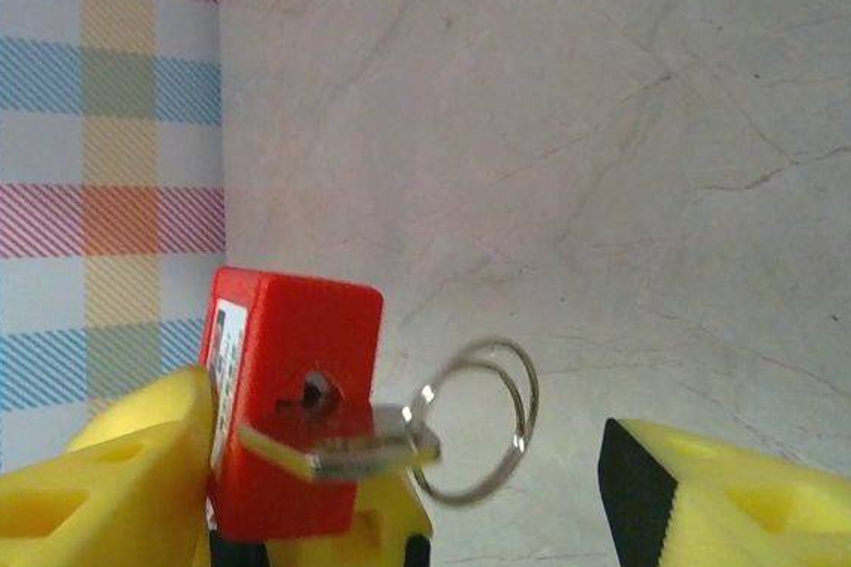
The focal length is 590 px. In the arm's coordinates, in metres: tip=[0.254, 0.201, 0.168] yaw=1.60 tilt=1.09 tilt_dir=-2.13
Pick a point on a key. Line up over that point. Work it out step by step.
Key: at (349, 445)
Spot straight below the gripper: (403, 451)
Offset right in the image ≈ 0.012 m, ignoring height (the point only appears left of the landing spot because of the viewpoint)
Offset up in the image ≈ 0.007 m
Image right, in the arm's axes = (cos(yaw), sin(yaw)) = (cos(1.60), sin(1.60)) = (-0.029, 1.000)
Image up, in the arm's axes = (-sin(yaw), cos(yaw)) = (-1.000, -0.029)
Move = offset right * image right + offset up * image up = 0.012 * (-0.029, 1.000) + 0.007 * (-1.000, -0.029) = (-0.007, 0.012) m
Goal = tip + move = (0.254, 0.201) + (-0.007, 0.012) = (0.247, 0.213) m
Length of the move = sqrt((-0.007)^2 + 0.012^2) = 0.014 m
Lined up to begin with (within 0.02 m)? 0.014 < 0.02, so yes
